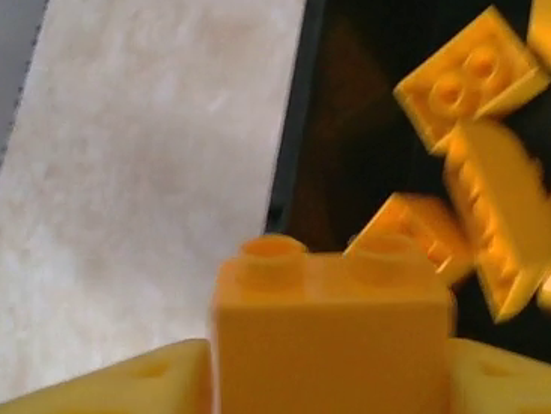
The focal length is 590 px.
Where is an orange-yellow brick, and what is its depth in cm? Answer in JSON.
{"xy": [333, 356], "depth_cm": 7.8}
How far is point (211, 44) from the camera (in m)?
0.352
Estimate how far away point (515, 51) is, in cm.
21.7
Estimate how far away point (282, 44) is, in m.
0.318
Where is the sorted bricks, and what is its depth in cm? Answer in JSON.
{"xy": [470, 86], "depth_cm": 22.6}
